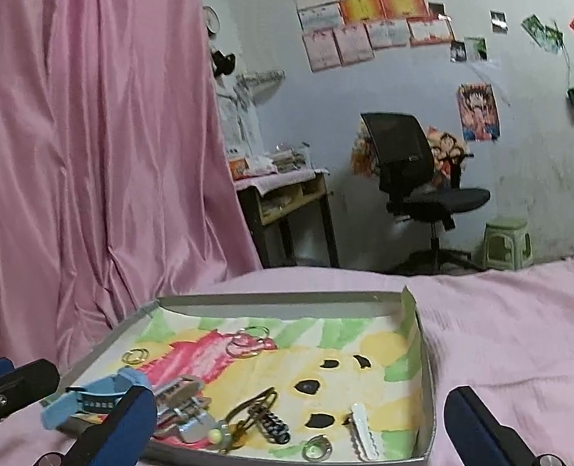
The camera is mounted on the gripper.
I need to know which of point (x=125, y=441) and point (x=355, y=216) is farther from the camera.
Point (x=355, y=216).
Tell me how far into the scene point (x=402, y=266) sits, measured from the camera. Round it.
2.03 m.
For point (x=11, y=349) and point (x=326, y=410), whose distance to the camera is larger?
Point (x=11, y=349).
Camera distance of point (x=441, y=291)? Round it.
0.49 m.
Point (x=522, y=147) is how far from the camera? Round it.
1.73 m.
